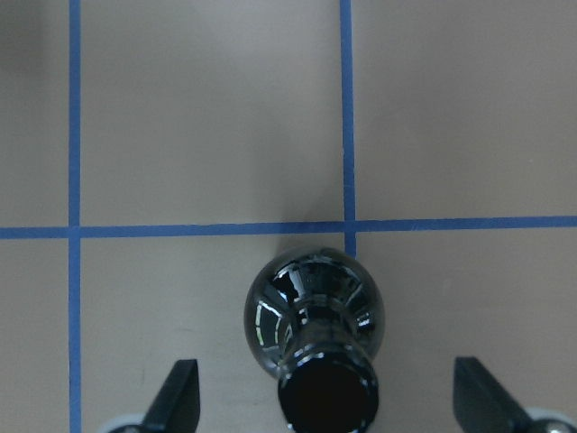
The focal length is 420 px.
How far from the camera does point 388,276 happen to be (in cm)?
36.3

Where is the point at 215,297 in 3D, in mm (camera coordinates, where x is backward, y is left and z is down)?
(-361, 67, 71)

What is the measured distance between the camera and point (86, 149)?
364 millimetres

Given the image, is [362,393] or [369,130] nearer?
[362,393]

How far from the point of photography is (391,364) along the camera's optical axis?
1.184ft

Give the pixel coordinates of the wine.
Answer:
[315,316]

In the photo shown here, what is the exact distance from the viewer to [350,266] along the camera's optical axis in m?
0.22

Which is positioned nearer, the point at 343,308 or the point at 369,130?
the point at 343,308

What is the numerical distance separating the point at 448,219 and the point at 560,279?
0.11 metres

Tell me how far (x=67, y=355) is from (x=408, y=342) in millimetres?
295

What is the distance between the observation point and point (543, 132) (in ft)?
1.21

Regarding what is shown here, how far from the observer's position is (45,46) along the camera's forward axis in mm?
366

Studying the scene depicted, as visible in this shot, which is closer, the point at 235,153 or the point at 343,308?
the point at 343,308

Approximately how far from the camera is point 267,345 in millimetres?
207

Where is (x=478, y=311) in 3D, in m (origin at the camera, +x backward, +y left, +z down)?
(-0.363, -0.162, 0.084)

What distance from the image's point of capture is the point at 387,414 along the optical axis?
1.179ft

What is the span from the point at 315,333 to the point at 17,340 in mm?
344

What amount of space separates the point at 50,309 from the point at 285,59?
0.30 m
